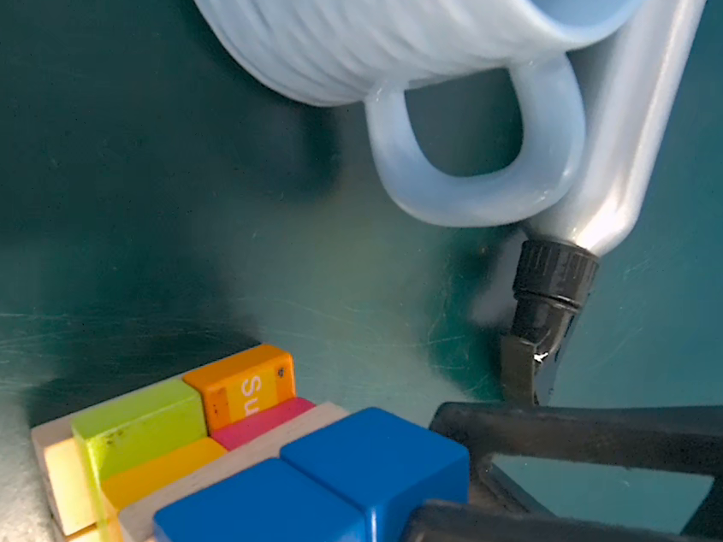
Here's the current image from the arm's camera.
- What's the depth to the point at column 168, row 455? Roughly is fine. Answer in a sentence.
- From the lens, the point at column 168, row 455 is about 14 cm away.
- What's the depth to the point at column 301, row 55? Roughly is fine. Answer in a sentence.
- From the lens, the point at column 301, row 55 is about 14 cm away.
- What's the depth to the point at column 483, row 295? Roughly is fine. Answer in a sentence.
- From the lens, the point at column 483, row 295 is about 27 cm away.
- What's the depth to the point at column 77, row 446? Roughly is fine. Answer in a sentence.
- From the lens, the point at column 77, row 446 is about 14 cm away.
